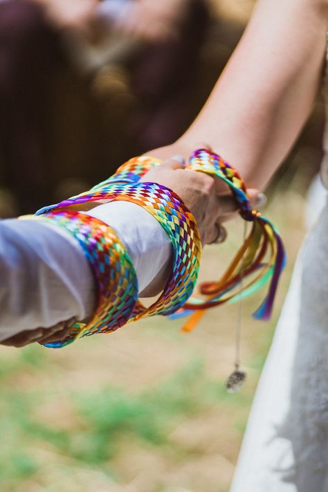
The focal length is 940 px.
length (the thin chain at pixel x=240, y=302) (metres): 0.15
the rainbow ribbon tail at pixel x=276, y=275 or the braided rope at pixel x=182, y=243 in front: braided rope
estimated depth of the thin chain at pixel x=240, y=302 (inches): 37
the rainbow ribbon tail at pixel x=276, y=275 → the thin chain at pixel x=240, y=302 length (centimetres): 5
